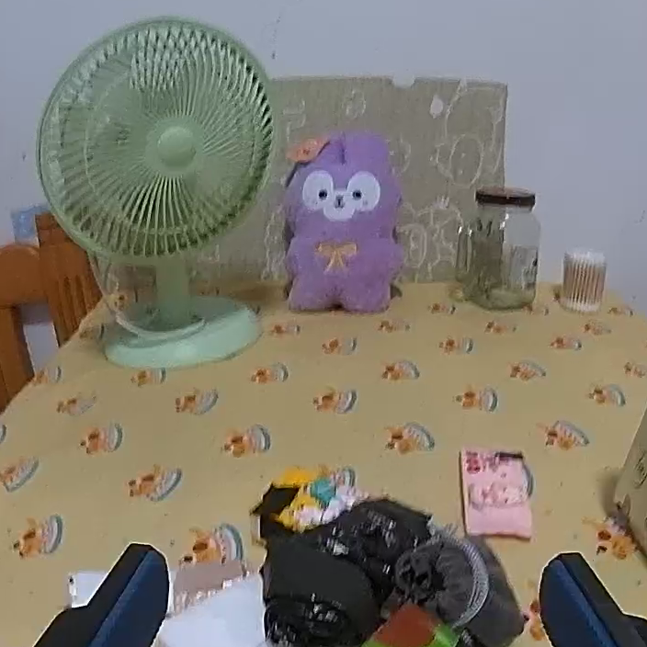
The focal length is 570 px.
**Question:** Find the true width of the purple plush at 341,199. (in centimetres) Round it. Leave out the unit.
**Answer:** 13

**Question:** How far off is the purple plush at 341,199 from the green fan at 157,129 in centimetres? Round it. Leave out the unit.
**Answer:** 27

**Question:** Can you tell how far the green fan at 157,129 is from the camera in centimetres? Round it. Leave out the unit.
**Answer:** 40

